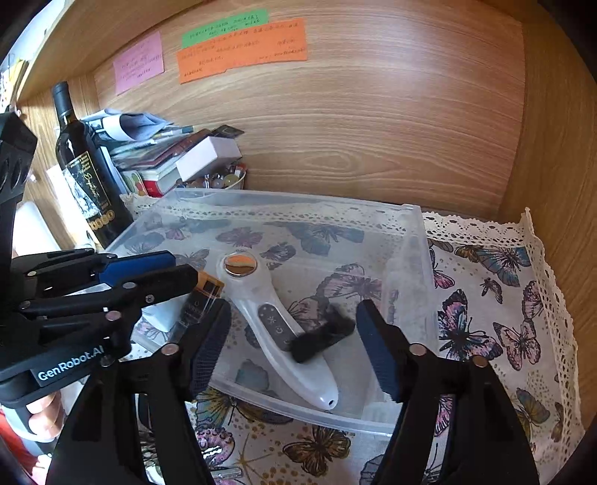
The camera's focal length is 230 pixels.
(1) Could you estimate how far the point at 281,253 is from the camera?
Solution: 9.6 inches, roughly.
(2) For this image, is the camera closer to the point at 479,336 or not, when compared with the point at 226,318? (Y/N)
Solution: N
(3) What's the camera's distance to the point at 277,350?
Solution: I'd say 5.6 inches.
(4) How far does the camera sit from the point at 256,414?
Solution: It's 4.9 inches away.
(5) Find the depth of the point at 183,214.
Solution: 11.4 inches, roughly.
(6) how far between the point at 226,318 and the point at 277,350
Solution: It comes to 2.3 inches.
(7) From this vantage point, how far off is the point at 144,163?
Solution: The camera is 10.1 inches from the point at 144,163.
